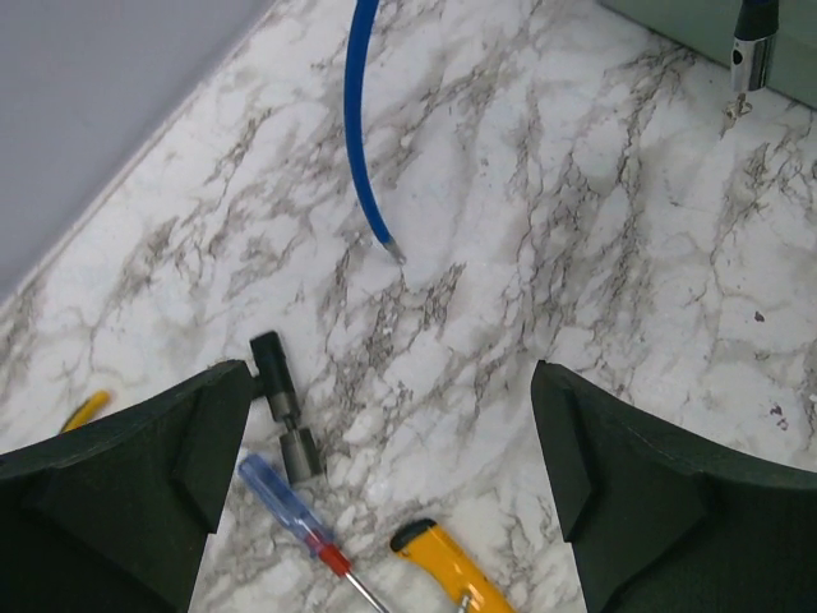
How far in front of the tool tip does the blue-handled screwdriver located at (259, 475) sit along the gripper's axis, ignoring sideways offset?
0.077 metres
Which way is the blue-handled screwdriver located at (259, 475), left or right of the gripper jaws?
left
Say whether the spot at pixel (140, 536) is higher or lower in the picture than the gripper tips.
lower
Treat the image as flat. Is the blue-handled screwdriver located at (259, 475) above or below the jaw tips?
below
